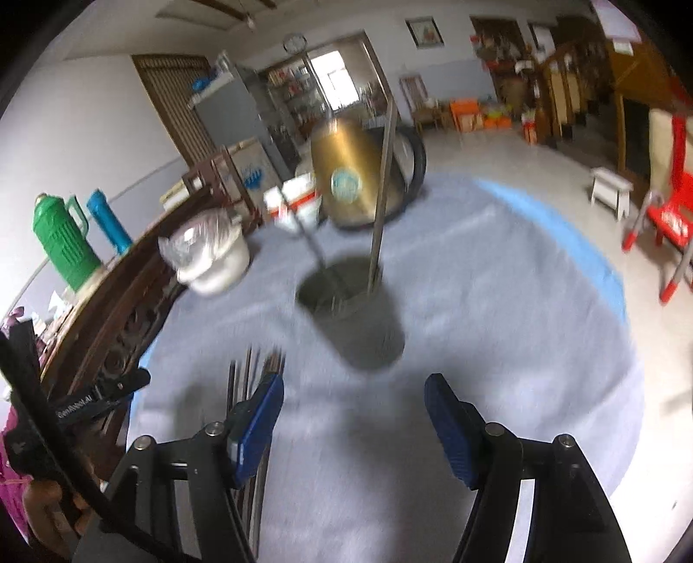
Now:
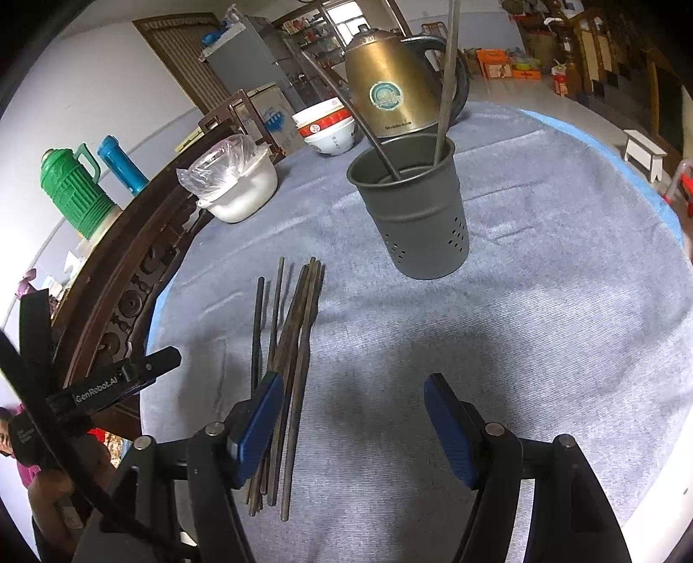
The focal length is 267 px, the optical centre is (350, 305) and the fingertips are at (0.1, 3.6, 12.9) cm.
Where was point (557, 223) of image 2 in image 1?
[490, 313]
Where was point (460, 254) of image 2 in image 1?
[394, 354]
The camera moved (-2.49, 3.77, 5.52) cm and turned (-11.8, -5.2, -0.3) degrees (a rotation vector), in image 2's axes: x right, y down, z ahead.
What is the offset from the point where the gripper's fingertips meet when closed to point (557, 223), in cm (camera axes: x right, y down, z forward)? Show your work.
Same point in image 1: (490, 313)
Lens distortion: too large to triangulate
Depth: about 19.4 cm
Right of the camera: about 20.2 cm
Down from the camera: about -8.0 cm
From the fingertips = (right, down, depth) - fingertips = (20.2, -8.0, 19.4) - (0.1, 3.6, 12.9) = (20.1, -11.6, 6.5) cm
Would the fingertips close on that exact spot? no
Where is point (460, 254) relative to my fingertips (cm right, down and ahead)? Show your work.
Same point in image 1: (394, 354)
Lens distortion: too large to triangulate
Depth: about 20.8 cm
Right of the camera: about 9.2 cm
Down from the camera: about -4.3 cm
From the fingertips = (right, down, depth) - fingertips = (9.2, -4.3, 20.8) - (0.1, 3.6, 12.9) = (9.1, -7.9, 7.9) cm
Would the fingertips close on that exact spot? no
